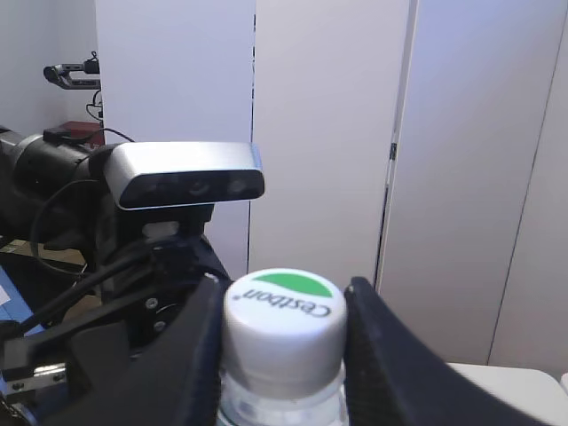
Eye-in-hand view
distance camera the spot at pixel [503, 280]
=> 135 cm
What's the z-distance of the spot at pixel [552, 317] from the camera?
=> 137 cm
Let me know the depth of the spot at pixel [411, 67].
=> 112 cm
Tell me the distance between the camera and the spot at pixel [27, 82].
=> 226 cm
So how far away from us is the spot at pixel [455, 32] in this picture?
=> 110 cm
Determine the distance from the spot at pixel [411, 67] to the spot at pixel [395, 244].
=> 50 cm
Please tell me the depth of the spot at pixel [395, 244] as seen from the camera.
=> 129 cm
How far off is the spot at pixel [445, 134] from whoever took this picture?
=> 118 cm
